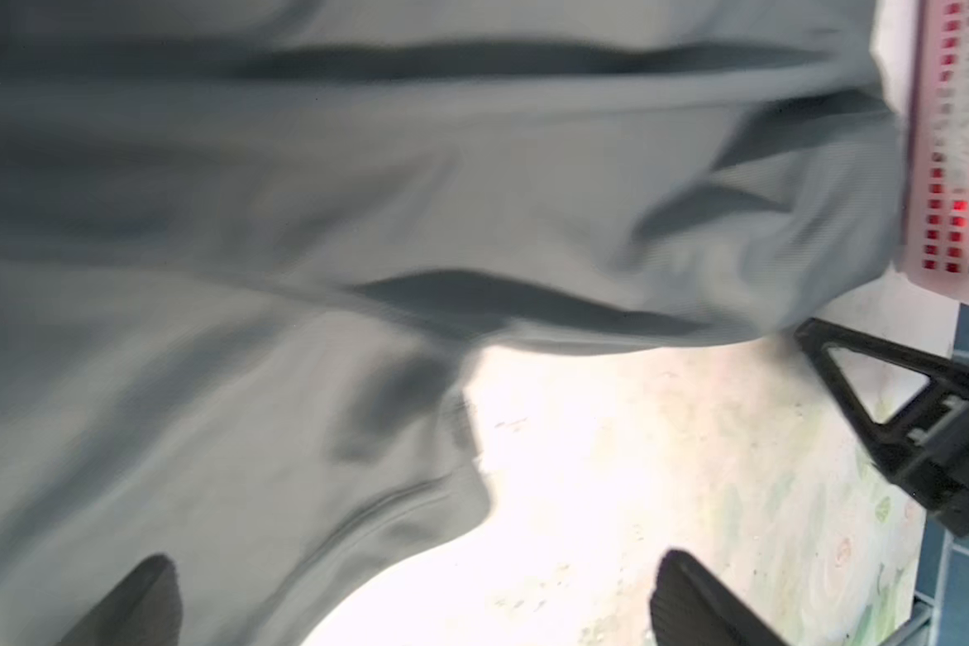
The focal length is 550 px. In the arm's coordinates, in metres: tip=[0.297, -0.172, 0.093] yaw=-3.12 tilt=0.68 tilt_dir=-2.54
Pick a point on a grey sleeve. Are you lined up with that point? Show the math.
Grey sleeve: pixel (153, 446)
Spot straight below the gripper: (245, 413)
Offset right in the image ≈ -0.025 m
Offset up in the image ≈ -0.003 m
Image right, in the arm's axes = (cos(yaw), sin(yaw)) = (cos(-3.12), sin(-3.12)) = (-1.000, -0.022)
Image up, in the arm's axes = (-sin(yaw), cos(yaw)) = (0.022, -1.000)
Move = offset right × image right + offset up × image up = -0.025 × (-1.000, -0.022) + (-0.003) × (0.022, -1.000) = (0.025, 0.004) m
New position = tip + move = (0.297, -0.172) + (0.025, 0.004) = (0.322, -0.168) m
Length of the move = √(0.025² + 0.004²) = 0.025 m
Lined up (within 0.02 m)? 0.025 ≥ 0.02, so no
